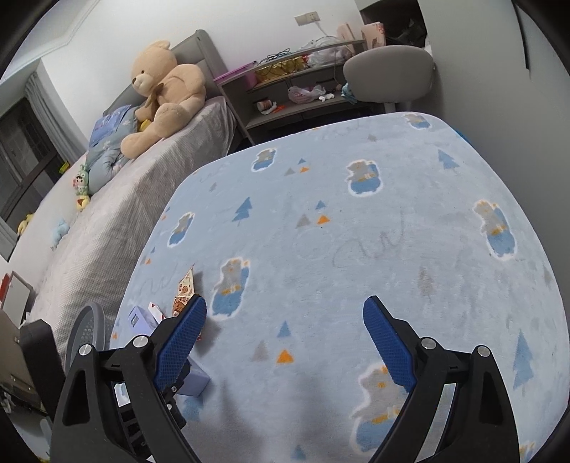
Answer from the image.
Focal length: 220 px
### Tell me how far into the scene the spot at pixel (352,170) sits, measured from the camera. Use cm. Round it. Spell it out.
Thirty-three centimetres.

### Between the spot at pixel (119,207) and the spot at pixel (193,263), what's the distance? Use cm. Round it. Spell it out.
Fifty-three centimetres.

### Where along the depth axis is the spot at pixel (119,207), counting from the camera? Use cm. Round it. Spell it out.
Fifty-nine centimetres.

